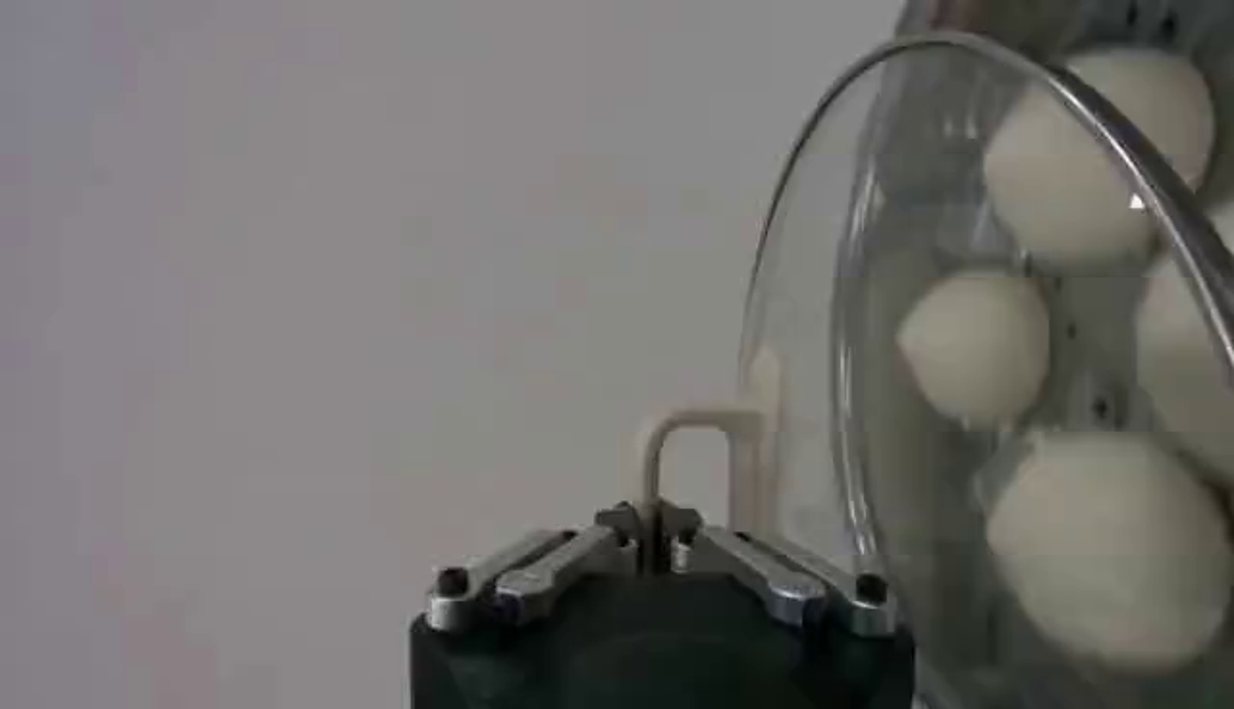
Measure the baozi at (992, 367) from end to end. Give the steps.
True span ≈ 7.3 cm
Endpoints: (948, 278), (1018, 418)
Span in pixels = sqrt((1018 - 948)^2 + (418 - 278)^2) = 157 px
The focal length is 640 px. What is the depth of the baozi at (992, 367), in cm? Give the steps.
Depth = focal length * true span / span in pixels = 640 * 7.3 / 157 = 29.8 cm
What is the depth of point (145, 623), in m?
0.580
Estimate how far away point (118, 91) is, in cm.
53.0
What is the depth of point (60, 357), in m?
0.555
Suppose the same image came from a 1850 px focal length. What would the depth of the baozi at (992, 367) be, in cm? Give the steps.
Depth = focal length * true span / span in pixels = 1850 * 7.3 / 157 = 86.0 cm
